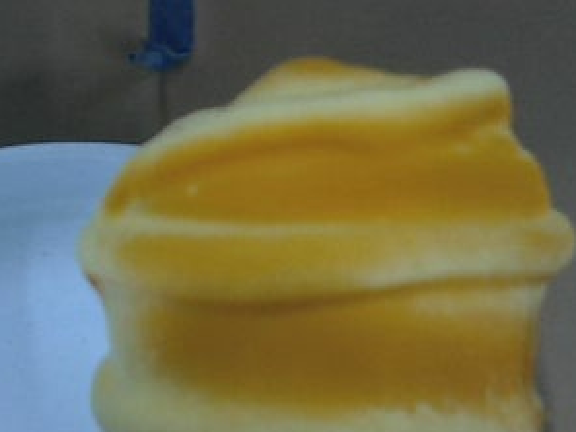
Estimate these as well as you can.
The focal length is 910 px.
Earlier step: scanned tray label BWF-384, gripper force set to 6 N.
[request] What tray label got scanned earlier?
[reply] The scanned tray label was BWF-384.
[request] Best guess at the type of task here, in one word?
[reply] Serving
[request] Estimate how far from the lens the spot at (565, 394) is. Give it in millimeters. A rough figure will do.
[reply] About 228 mm.
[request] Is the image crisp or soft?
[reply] It's soft and a bit grainy, with little fine detail.
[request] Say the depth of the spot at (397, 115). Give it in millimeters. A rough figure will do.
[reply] About 111 mm.
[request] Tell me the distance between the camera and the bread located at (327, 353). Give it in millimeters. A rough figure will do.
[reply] About 106 mm.
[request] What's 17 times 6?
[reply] 17 times 6 is 102.
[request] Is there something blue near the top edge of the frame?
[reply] Yes, a strip of blue that looks like tape is near the top left.
